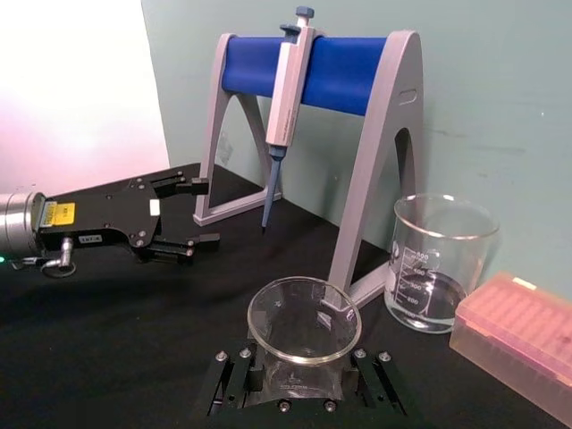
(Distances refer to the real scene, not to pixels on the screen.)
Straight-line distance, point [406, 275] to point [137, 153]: 898 millimetres.
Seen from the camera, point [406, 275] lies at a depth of 340 millimetres.
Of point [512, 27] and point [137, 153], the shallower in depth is point [512, 27].
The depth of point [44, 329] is 362 millimetres.
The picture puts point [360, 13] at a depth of 412 millimetres.
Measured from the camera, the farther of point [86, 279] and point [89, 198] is point [86, 279].
